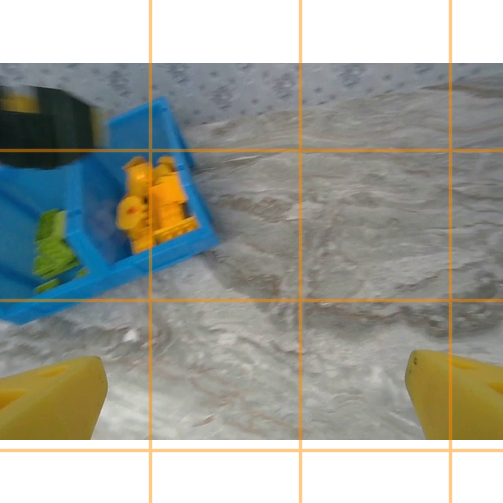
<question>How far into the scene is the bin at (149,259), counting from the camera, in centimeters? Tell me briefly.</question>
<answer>39.2 centimetres or so.</answer>
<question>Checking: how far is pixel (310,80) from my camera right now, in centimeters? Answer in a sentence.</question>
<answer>It's about 52.9 centimetres away.</answer>
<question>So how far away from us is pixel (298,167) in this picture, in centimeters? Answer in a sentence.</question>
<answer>It's roughly 48.3 centimetres from the lens.</answer>
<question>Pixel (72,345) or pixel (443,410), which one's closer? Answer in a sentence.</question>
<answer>Pixel (443,410) is nearer.</answer>
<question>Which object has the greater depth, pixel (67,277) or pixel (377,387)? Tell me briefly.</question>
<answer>Looks like pixel (67,277).</answer>
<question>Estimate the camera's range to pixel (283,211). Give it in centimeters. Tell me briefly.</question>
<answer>Around 44.7 centimetres.</answer>
